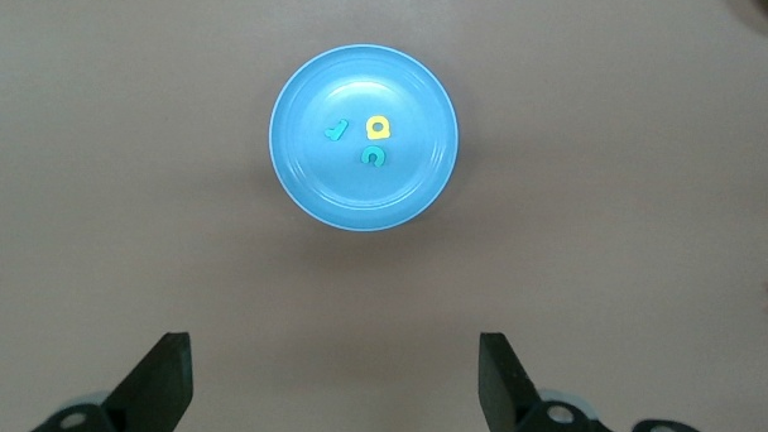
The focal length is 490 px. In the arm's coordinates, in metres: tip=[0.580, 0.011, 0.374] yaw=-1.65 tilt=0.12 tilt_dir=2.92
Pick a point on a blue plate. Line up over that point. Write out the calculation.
Blue plate: at (361, 130)
Going straight down, the gripper lands at: (364, 143)
Offset right in the image ≈ -0.002 m
Offset up in the image ≈ 0.014 m
Image right, in the arm's axes = (cos(yaw), sin(yaw)) = (cos(-1.65), sin(-1.65)) = (-0.079, -0.997)
Image up, in the arm's axes = (-sin(yaw), cos(yaw)) = (0.997, -0.079)
Move = offset right × image right + offset up × image up = -0.002 × (-0.079, -0.997) + 0.014 × (0.997, -0.079) = (0.014, 0.001) m
New position = tip + move = (0.580, 0.011) + (0.014, 0.001) = (0.594, 0.012) m
Length of the move = √(0.014² + 0.001²) = 0.014 m
Lined up before the move (within 0.02 m)? 0.014 < 0.02, so yes
